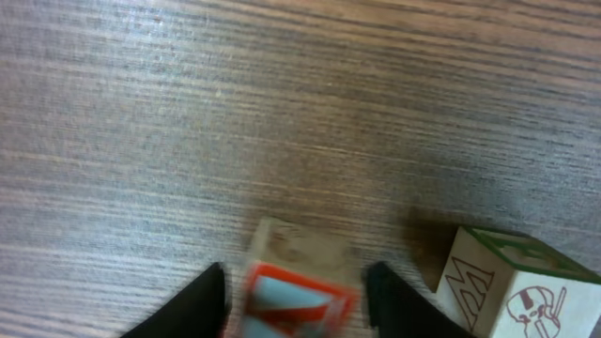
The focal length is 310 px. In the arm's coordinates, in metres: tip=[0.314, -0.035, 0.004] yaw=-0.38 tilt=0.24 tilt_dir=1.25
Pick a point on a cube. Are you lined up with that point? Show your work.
Cube: pixel (516, 292)
Spot straight below the gripper: (298, 277)
Error right in the picture ~ 0.059 m
Error up in the picture ~ 0.004 m
Picture right, in the arm's axes = (cos(yaw), sin(yaw)) = (cos(-0.38), sin(-0.38)) = (0.929, -0.371)
Picture up, in the arm's axes = (-sin(yaw), cos(yaw)) = (0.371, 0.929)
Move = error right * picture right + error up * picture up = 0.059 * (0.929, -0.371) + 0.004 * (0.371, 0.929) = (0.056, -0.018) m
Goal = tip + move = (0.314, -0.035) + (0.056, -0.018) = (0.370, -0.053) m
Length of the move = sqrt(0.056**2 + (-0.018)**2) = 0.059 m
Lined up (within 0.02 m)? 0.059 >= 0.02, so no
